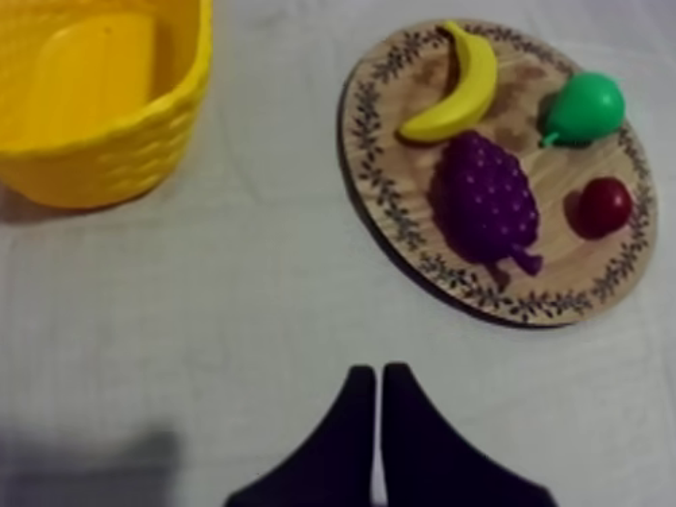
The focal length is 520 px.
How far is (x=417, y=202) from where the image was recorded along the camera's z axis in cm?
40.2

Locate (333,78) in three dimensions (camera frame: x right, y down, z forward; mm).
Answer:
(-5, -154, 443)

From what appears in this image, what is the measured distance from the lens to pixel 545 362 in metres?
0.37

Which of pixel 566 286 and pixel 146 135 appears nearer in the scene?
pixel 146 135

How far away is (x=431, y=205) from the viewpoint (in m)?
0.40

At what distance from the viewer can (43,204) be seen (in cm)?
34.0

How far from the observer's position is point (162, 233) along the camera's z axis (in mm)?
368

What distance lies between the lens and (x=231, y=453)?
12.60 inches

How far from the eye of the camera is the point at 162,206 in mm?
376

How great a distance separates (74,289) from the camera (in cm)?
34.2

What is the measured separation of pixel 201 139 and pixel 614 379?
1.271 ft

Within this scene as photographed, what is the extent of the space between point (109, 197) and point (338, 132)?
18.9 centimetres

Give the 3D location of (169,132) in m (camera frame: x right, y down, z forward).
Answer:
(-0.104, -0.074, 0.303)

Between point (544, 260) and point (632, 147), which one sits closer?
point (544, 260)

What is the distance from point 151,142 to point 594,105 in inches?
14.80

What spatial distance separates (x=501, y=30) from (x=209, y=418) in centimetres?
46.1

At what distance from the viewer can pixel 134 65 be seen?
409mm

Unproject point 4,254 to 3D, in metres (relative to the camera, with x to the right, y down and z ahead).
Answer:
(-0.256, 0.000, 0.341)

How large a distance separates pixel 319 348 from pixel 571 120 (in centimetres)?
30.7

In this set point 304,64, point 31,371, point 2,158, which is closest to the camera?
point 2,158

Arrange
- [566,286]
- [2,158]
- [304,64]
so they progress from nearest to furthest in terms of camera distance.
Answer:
[2,158], [566,286], [304,64]

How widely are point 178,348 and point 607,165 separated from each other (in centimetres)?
41.3
